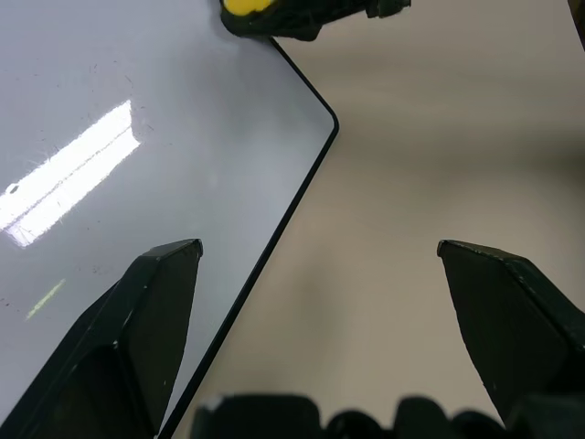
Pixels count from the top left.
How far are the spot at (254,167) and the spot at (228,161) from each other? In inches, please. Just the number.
0.7

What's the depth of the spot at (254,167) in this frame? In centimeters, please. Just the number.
19.6

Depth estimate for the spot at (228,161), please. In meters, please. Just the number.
0.185

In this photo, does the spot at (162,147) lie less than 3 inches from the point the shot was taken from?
nope

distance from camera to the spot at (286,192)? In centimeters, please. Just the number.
20.8

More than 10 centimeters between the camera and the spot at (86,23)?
yep

